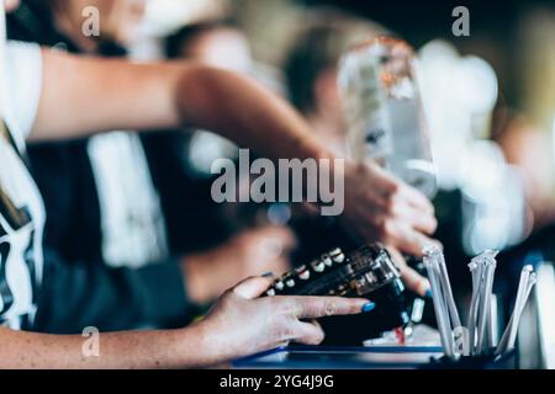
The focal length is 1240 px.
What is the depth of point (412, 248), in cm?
134.0
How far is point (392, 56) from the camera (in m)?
1.46
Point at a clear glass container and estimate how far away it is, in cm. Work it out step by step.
Location: (386, 111)
Opposite edges: (365, 42), (427, 196)
Span in pixels = sqrt((427 - 365)^2 + (196 - 42)^2) = 166 px
True span: about 19.0 cm
Depth = focal length * true span / span in pixels = 1240 * 19.0 / 166 = 141.9 cm
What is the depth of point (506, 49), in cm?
205.7
